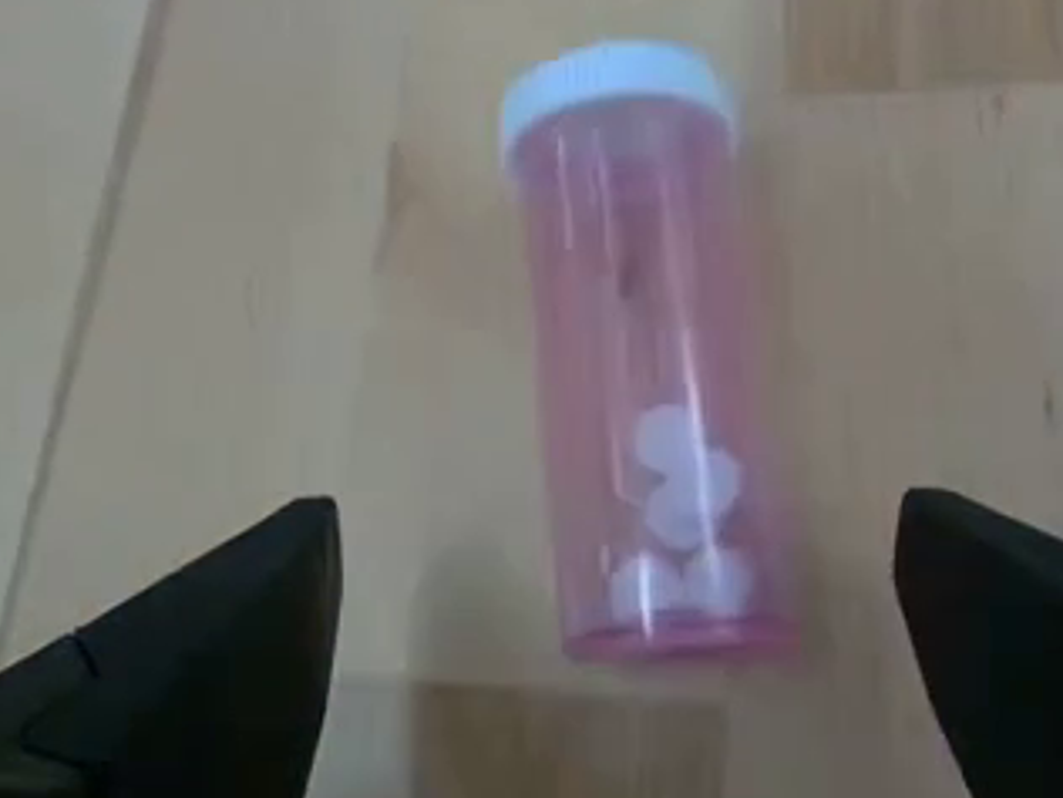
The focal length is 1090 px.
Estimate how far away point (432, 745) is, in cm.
11.9
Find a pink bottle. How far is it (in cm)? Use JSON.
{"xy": [681, 574], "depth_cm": 11.9}
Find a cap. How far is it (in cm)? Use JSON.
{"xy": [620, 69], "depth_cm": 12.5}
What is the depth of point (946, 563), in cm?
9.5
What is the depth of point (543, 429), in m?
0.13
